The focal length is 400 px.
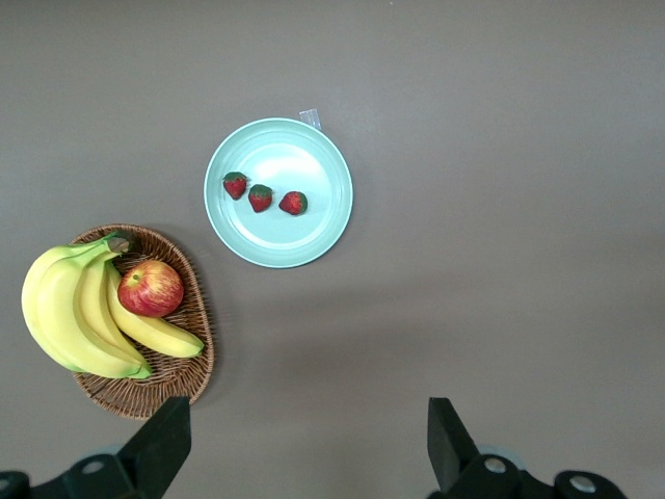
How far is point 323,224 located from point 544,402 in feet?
1.39

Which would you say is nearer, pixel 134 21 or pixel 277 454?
pixel 134 21

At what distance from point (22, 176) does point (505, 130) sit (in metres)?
0.67

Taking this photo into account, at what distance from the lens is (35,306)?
46.5 cm

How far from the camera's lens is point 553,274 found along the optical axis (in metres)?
0.57

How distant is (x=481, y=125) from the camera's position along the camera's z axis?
549 mm

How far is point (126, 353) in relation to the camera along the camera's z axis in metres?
0.52

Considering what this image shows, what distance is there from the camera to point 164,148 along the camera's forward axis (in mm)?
553

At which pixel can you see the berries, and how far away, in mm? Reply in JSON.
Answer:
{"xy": [261, 195], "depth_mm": 533}

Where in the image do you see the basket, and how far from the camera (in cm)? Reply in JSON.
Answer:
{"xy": [188, 379], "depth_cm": 57.5}

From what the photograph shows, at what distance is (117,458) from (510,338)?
0.58m

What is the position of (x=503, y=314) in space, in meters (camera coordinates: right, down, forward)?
(0.243, 0.088, 0.582)

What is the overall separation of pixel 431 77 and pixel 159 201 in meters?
0.41

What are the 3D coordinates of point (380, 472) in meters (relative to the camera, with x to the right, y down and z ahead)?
(0.069, 0.335, 0.613)

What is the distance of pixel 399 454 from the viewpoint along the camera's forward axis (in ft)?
2.00

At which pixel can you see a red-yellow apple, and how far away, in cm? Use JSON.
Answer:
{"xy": [150, 289], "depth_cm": 50.6}

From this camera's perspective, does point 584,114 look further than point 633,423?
No

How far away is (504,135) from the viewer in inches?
21.69

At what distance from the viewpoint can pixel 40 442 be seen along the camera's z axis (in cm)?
60.7

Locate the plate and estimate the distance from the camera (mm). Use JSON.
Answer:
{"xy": [312, 244], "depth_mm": 558}
